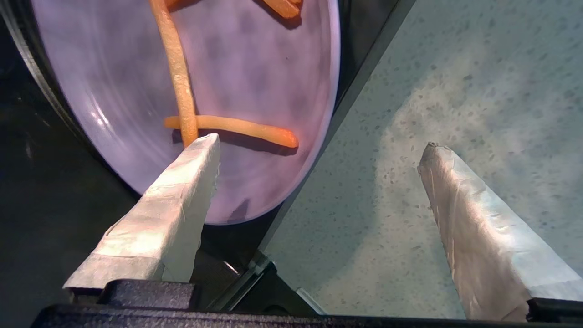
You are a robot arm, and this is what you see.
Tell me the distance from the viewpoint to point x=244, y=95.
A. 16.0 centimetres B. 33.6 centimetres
A
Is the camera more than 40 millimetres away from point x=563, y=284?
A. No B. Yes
B
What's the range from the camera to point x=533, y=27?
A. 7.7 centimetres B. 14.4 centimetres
B
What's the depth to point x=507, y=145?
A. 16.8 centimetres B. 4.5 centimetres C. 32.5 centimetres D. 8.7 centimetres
A
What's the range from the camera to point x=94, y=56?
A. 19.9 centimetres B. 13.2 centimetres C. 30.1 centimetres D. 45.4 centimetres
A
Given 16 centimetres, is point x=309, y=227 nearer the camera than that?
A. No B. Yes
A
